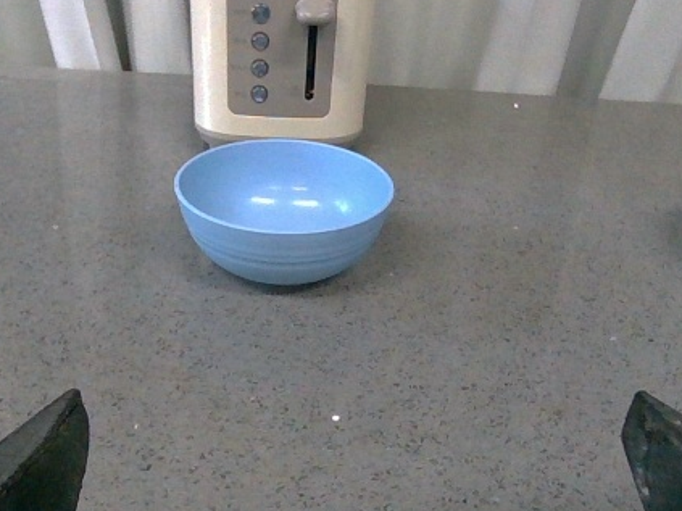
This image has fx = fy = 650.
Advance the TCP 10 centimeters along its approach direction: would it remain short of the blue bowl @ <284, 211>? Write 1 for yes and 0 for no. 1
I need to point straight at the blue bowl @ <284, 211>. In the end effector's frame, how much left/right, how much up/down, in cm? The gripper should go 1.2 centimeters left and 11.8 centimeters down.
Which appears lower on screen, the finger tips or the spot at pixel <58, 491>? In the image, the spot at pixel <58, 491> appears lower than the finger tips.
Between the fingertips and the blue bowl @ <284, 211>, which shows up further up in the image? In the image, the blue bowl @ <284, 211> appears further up.
